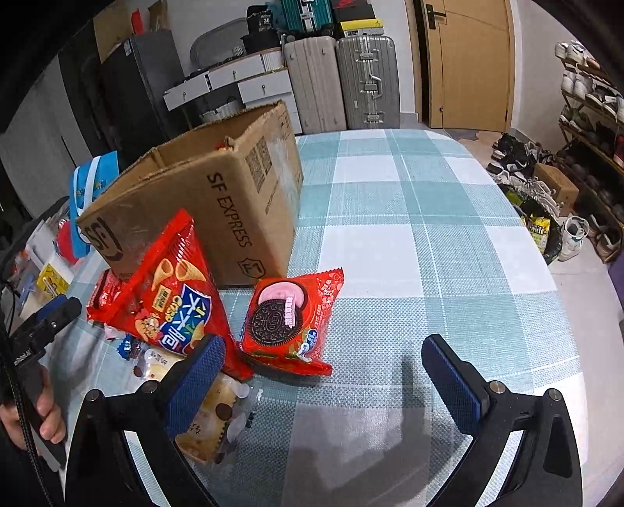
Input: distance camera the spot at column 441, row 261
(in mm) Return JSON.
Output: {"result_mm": 185}
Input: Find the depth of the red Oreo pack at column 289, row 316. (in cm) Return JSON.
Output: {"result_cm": 14.1}
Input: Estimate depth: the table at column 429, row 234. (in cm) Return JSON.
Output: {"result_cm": 20.7}
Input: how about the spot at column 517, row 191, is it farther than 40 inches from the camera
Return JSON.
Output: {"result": false}
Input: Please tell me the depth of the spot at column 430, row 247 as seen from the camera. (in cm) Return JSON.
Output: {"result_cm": 19.6}
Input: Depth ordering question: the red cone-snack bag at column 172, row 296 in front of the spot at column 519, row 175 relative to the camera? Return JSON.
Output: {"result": true}
